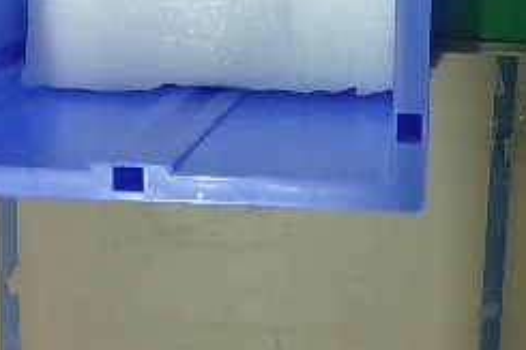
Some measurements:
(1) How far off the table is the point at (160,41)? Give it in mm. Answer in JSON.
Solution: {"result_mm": 36}
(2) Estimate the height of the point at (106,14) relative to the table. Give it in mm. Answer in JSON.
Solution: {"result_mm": 35}
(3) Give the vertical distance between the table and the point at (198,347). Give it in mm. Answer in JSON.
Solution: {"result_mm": 0}
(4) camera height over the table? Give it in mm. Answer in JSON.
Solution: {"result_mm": 462}
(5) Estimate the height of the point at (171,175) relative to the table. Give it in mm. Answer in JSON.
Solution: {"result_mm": 141}
